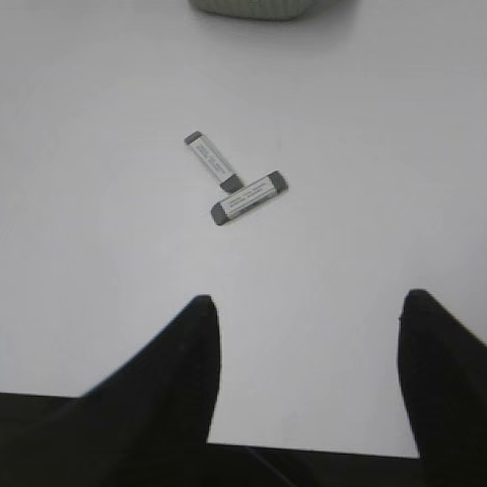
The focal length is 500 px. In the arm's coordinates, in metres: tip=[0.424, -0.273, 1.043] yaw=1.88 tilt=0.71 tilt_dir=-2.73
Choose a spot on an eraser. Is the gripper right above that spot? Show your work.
Eraser: at (219, 167)
Where the gripper would land: (334, 354)
Gap right in the image ≈ -0.090 m
Gap up in the image ≈ 0.146 m
Image right, in the arm's axes = (cos(yaw), sin(yaw)) = (cos(1.88), sin(1.88)) = (-0.304, 0.953)
Image up, in the arm's axes = (-sin(yaw), cos(yaw)) = (-0.953, -0.304)
Move = gap right × image right + gap up × image up = -0.090 × (-0.304, 0.953) + 0.146 × (-0.953, -0.304) = (-0.112, -0.130) m
New position = tip + move = (0.424, -0.273) + (-0.112, -0.130) = (0.312, -0.403) m
Length of the move = √((-0.112)² + (-0.130)²) = 0.172 m
Lined up (within 0.02 m)? 0.172 ≥ 0.02, so no
